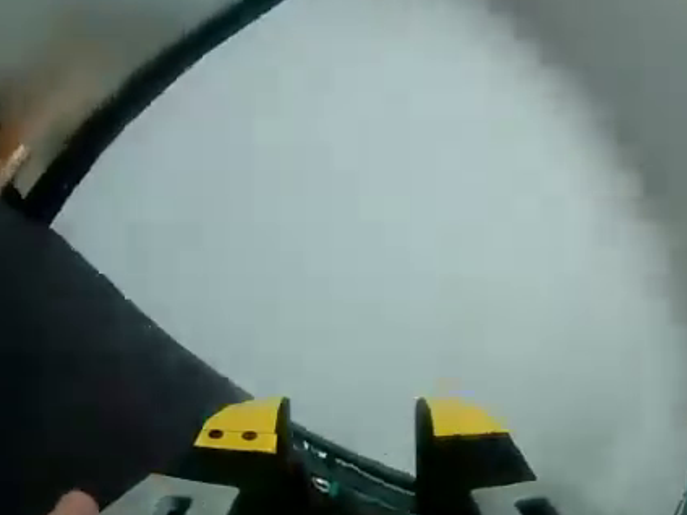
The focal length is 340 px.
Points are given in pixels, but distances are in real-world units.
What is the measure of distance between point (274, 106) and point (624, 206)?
1460 millimetres

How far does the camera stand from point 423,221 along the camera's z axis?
2.531ft

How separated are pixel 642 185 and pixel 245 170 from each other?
5.643 feet

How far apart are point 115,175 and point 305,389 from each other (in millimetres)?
571

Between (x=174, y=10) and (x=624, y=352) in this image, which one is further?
(x=624, y=352)

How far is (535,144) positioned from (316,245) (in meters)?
0.814

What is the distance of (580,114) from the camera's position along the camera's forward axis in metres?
1.091

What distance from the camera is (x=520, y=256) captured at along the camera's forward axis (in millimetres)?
864

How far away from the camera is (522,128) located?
37.38 inches

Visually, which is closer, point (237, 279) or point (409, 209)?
point (237, 279)

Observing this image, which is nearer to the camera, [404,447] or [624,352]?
[404,447]

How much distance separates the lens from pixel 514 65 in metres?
0.999

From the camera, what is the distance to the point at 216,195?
0.632 metres

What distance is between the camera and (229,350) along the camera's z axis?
605mm

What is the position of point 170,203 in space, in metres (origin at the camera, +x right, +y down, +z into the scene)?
(-0.336, -0.102, 0.600)

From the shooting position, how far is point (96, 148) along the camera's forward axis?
53.9cm

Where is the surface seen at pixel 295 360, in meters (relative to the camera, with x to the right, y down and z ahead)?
(-0.094, 0.199, 0.642)
